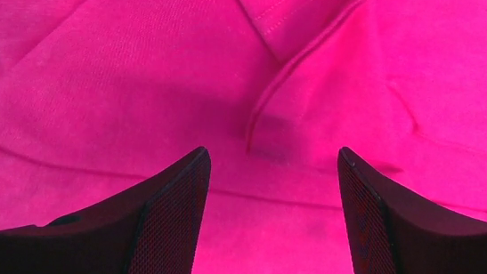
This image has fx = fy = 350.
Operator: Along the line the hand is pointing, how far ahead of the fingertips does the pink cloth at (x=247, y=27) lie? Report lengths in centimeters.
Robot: 5.2 cm more.
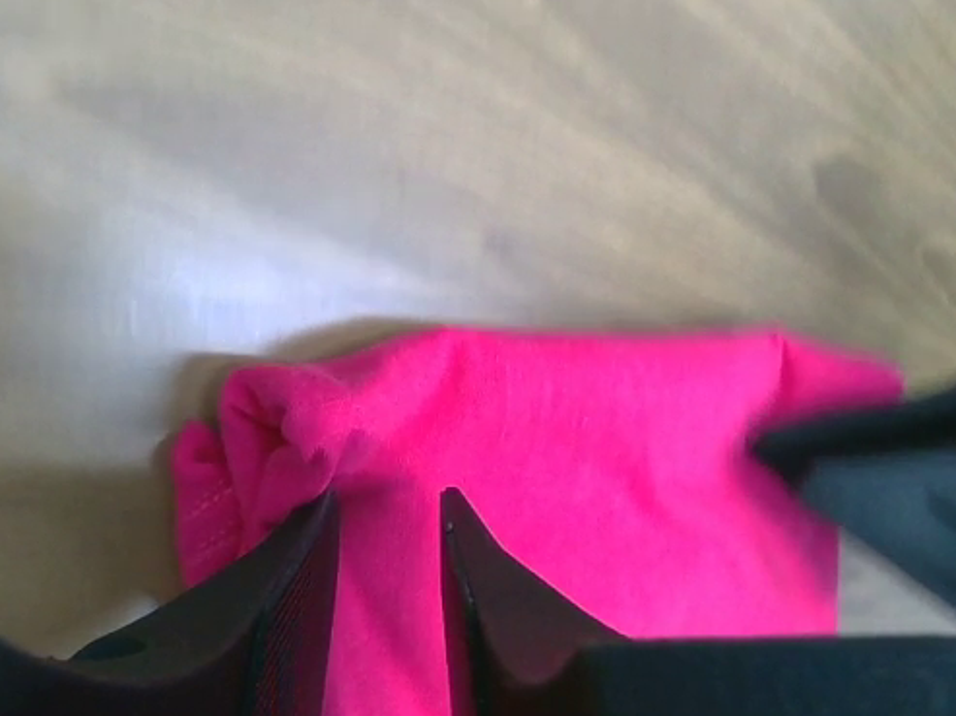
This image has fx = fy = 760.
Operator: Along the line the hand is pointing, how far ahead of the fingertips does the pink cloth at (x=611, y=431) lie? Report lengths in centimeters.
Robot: 4.0 cm more.
